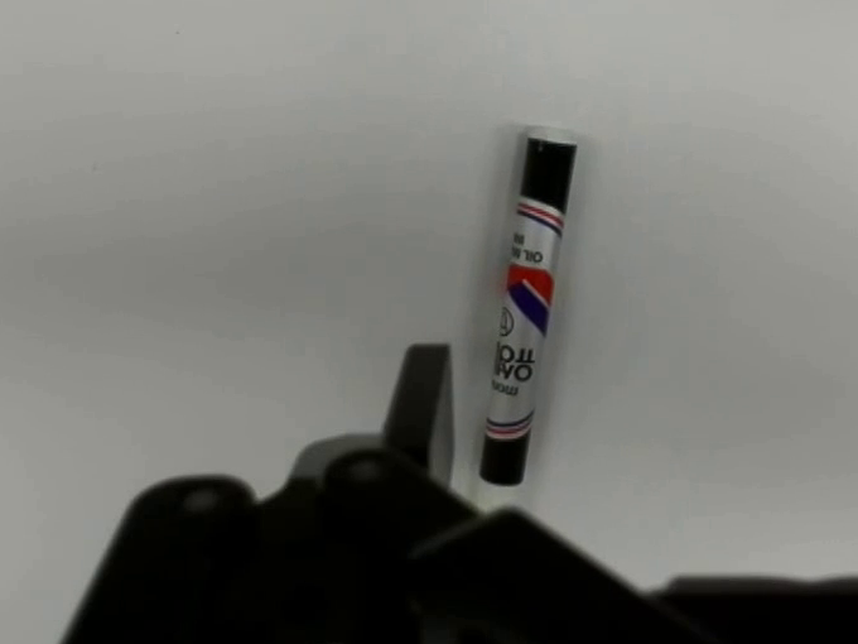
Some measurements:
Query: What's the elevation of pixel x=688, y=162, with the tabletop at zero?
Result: 0.0 centimetres.
